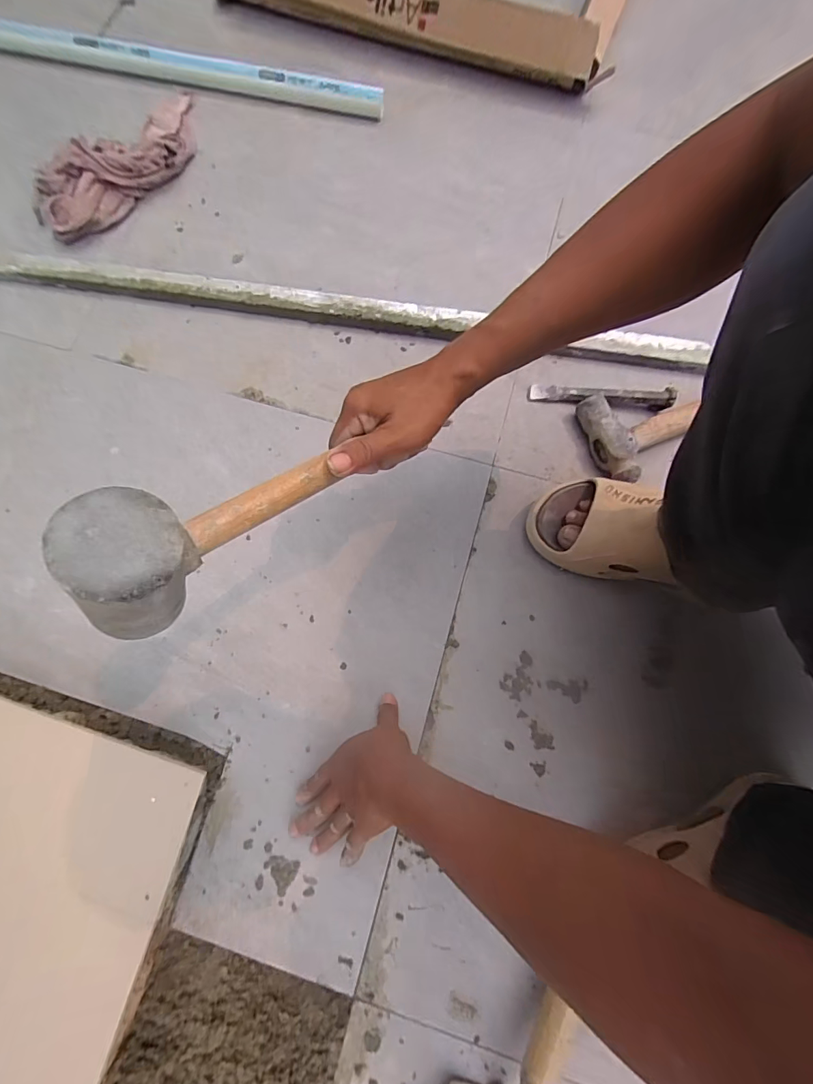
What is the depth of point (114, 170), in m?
0.594
